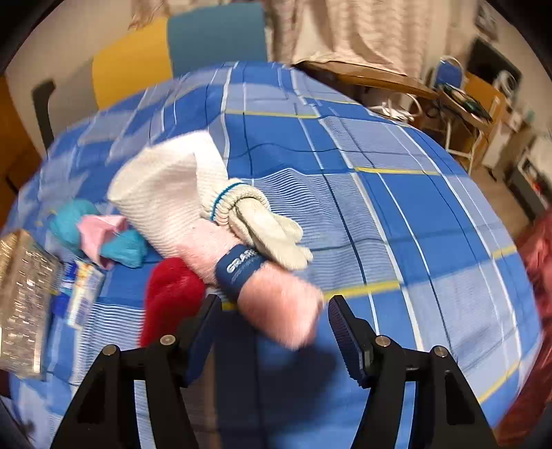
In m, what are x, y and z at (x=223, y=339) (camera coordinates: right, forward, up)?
(-0.041, 0.153, -0.078)

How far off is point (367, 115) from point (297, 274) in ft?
1.271

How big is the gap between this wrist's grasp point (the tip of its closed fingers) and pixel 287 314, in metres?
0.012

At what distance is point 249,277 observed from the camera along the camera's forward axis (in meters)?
0.139

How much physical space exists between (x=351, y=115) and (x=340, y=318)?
407 mm

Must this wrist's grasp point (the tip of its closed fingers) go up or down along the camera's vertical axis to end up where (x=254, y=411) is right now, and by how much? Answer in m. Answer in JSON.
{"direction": "down", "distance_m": 0.088}

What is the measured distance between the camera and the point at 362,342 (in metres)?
0.073

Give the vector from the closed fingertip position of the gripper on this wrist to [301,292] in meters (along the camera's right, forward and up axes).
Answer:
(0.016, 0.004, 0.004)

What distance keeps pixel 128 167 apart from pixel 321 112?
1.158 ft

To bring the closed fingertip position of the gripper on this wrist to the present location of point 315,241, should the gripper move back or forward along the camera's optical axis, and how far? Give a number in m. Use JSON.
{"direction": "forward", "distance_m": 0.071}

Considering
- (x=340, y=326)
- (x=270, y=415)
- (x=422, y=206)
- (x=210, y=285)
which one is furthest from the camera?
(x=422, y=206)

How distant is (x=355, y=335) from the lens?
0.078 m

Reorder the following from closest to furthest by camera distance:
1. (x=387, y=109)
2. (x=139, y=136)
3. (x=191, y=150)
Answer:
(x=191, y=150) < (x=139, y=136) < (x=387, y=109)

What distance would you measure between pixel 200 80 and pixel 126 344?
22.05 inches

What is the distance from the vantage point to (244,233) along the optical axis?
0.158 meters

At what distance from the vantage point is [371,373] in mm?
61

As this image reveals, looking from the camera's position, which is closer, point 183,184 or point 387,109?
point 183,184

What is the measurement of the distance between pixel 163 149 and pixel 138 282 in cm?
13.3

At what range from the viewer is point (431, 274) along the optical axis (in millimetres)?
172

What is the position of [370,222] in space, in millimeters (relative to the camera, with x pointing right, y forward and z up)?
(102, 209, 20)

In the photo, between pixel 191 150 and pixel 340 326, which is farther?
pixel 191 150

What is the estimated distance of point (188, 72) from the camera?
21.75 inches

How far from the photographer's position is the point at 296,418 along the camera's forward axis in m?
0.114

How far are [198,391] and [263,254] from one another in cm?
12.1

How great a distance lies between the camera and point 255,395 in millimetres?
127

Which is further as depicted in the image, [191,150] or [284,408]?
[191,150]

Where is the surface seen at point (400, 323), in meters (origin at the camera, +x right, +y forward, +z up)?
(0.107, 0.149, -0.070)
